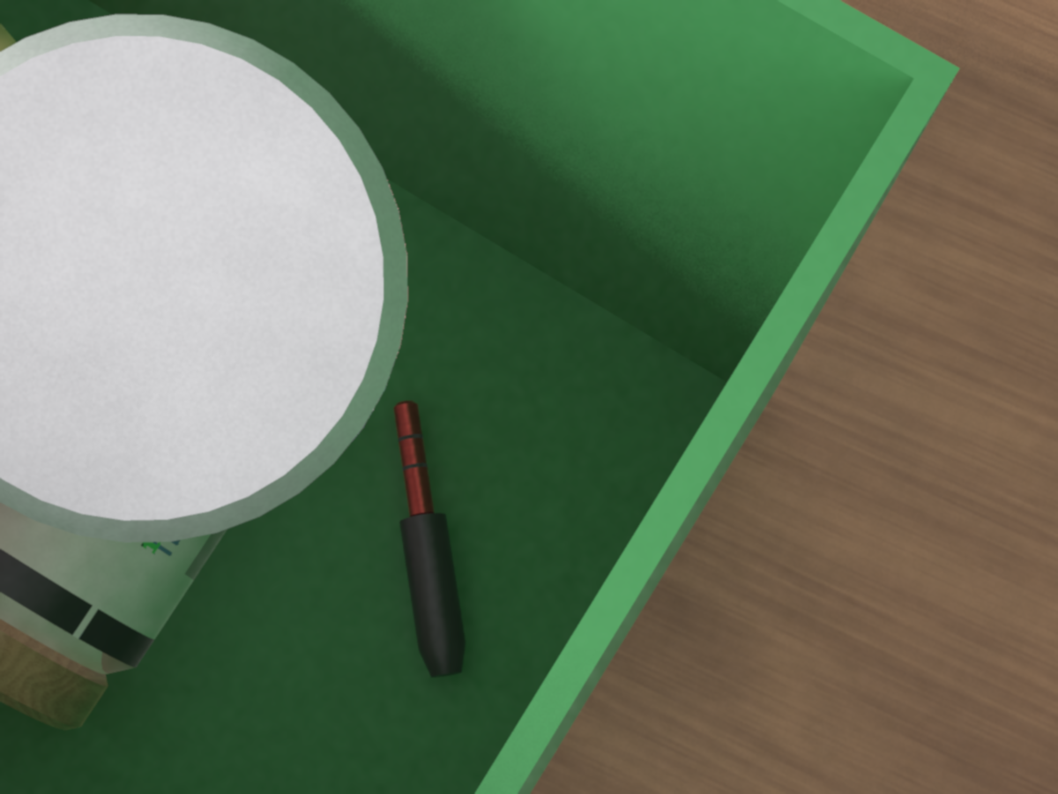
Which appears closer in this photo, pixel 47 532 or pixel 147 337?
pixel 147 337

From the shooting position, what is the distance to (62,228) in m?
0.300

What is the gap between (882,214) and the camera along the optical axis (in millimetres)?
501

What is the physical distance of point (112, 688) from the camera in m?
0.473

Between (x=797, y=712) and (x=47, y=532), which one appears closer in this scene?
(x=47, y=532)

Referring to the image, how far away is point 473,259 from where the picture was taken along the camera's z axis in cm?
49.6

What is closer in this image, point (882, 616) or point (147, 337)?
point (147, 337)

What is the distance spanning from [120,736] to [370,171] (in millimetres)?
217

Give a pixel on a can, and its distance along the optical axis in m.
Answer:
[182,279], 0.303 m

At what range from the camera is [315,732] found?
470mm

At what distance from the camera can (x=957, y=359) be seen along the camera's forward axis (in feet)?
1.618

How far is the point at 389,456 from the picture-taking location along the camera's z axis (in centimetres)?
48.5

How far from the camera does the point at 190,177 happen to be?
0.302 metres

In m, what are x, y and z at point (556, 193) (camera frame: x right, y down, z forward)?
(0.006, -0.046, 0.427)

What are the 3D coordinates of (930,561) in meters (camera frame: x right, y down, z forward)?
(0.102, 0.042, 0.482)

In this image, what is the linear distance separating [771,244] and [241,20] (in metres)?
0.147

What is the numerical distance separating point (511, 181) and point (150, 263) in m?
0.150
